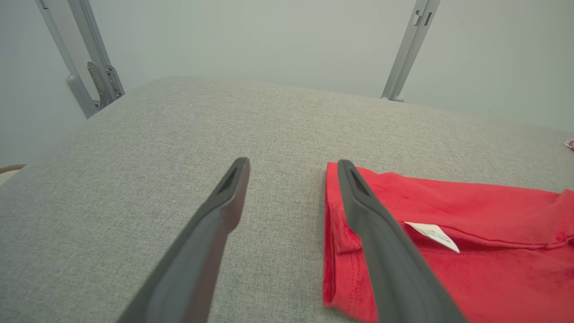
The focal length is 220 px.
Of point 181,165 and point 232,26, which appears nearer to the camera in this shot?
point 181,165

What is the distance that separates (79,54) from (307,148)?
2.650ft

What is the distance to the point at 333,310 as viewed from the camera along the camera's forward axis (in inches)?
6.06

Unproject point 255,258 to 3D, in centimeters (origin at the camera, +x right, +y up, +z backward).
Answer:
(-2.5, -8.4, -17.4)

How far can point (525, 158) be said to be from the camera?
30.1cm

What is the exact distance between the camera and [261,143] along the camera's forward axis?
273mm

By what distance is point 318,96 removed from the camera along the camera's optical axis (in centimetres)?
40.0

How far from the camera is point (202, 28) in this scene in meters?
0.63

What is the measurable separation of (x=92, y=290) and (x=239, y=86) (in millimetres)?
342

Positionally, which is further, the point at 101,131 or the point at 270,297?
the point at 101,131

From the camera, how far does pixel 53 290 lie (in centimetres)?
14.7

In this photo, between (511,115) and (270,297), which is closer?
(270,297)

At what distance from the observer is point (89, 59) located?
671mm

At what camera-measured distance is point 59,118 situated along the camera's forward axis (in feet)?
1.94

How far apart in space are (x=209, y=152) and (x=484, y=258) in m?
0.28

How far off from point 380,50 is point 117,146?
0.68m

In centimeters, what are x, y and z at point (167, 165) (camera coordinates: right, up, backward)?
(-13.0, -1.3, -23.6)
